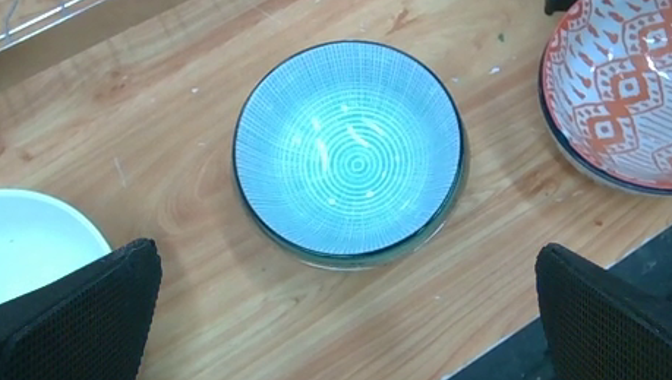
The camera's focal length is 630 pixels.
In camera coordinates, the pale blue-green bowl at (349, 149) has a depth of 13.2in.
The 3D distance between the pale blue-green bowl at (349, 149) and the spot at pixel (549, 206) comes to 4.9in.
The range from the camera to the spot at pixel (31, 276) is 13.8in.
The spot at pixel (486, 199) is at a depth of 14.5in.
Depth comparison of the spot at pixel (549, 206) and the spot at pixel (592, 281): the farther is the spot at pixel (549, 206).
